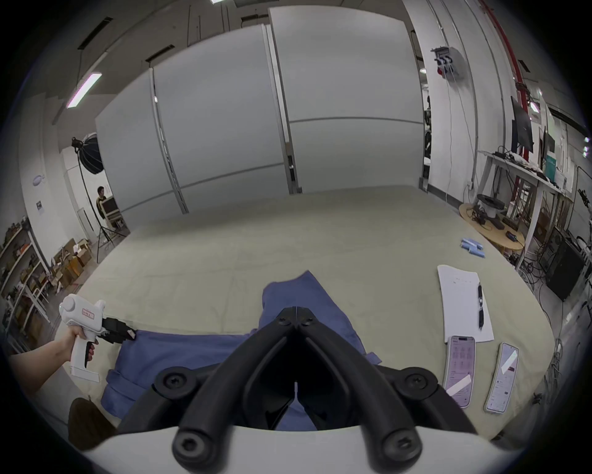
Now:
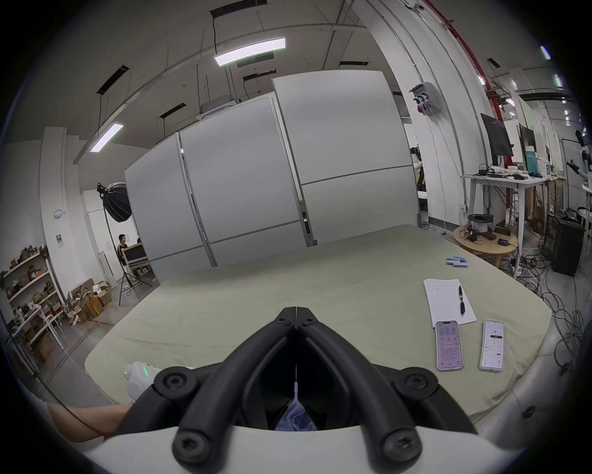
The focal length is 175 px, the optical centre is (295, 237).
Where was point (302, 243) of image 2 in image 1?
[285, 190]
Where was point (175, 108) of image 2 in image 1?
[163, 51]
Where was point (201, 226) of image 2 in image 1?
[171, 169]
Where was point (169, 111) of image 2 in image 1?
[156, 54]
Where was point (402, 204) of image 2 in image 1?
[406, 162]
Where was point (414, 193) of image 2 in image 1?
[420, 154]
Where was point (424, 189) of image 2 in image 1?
[428, 155]
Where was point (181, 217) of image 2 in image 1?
[151, 160]
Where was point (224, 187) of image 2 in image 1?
[199, 123]
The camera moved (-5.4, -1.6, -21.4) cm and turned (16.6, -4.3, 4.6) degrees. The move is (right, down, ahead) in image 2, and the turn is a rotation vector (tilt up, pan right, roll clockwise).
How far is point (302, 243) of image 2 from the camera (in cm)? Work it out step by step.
In image 1: (285, 190)
Lens distortion: small
With the camera's turn undone = (285, 190) rotated by (-16.6, 4.3, -4.6) degrees = (297, 242)
Shift in x = 297 - 302 = -5 px, too small to triangulate
Estimated depth: about 163.1 cm
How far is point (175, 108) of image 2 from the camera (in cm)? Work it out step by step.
In image 1: (163, 51)
Lens distortion: too large to triangulate
Estimated depth: about 462.8 cm
